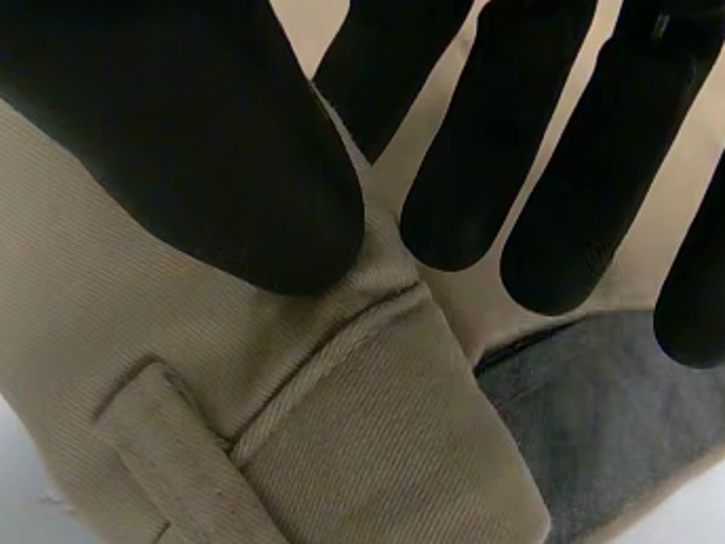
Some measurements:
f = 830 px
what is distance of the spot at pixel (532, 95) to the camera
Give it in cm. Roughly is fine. 13 cm from the camera.
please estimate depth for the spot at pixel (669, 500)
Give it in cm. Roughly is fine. Depth: 17 cm.
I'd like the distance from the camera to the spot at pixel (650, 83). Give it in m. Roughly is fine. The depth is 0.12 m.
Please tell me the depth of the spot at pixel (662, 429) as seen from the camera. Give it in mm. Somewhere near 182 mm.
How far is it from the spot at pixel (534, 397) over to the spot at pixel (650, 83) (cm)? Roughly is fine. My estimate is 8 cm.
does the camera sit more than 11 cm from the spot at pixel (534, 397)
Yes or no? yes
